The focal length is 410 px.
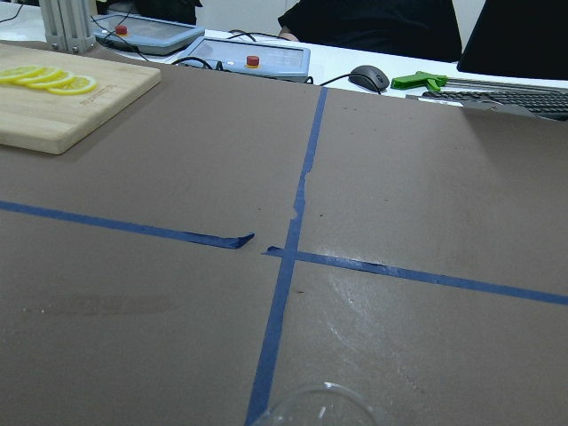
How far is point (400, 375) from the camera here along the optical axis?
24.1 cm

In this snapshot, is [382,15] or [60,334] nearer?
[60,334]

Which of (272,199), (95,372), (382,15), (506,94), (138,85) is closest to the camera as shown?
(95,372)

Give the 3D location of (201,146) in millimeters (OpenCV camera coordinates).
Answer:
(-90, -70, 443)

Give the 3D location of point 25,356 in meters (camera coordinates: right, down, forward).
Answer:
(-0.144, 0.080, 0.226)

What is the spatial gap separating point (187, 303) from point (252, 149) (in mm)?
223

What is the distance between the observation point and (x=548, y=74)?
686 millimetres

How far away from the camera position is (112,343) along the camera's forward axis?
0.238 meters

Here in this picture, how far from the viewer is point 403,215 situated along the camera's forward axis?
377 mm

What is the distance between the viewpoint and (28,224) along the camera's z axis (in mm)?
314

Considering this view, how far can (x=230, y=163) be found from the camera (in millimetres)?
419

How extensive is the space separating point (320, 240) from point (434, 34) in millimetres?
1297

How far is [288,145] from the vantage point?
466mm

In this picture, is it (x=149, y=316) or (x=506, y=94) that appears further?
(x=506, y=94)

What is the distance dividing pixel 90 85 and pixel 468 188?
0.448 metres

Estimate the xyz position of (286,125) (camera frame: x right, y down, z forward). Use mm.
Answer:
(1, -107, 510)

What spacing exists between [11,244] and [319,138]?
326 millimetres

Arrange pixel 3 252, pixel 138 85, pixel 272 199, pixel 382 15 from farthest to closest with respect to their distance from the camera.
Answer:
1. pixel 382 15
2. pixel 138 85
3. pixel 272 199
4. pixel 3 252

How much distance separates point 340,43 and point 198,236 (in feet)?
4.144

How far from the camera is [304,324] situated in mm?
264

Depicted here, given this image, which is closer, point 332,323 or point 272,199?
point 332,323

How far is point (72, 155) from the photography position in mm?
401

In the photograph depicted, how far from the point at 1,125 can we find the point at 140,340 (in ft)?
0.970
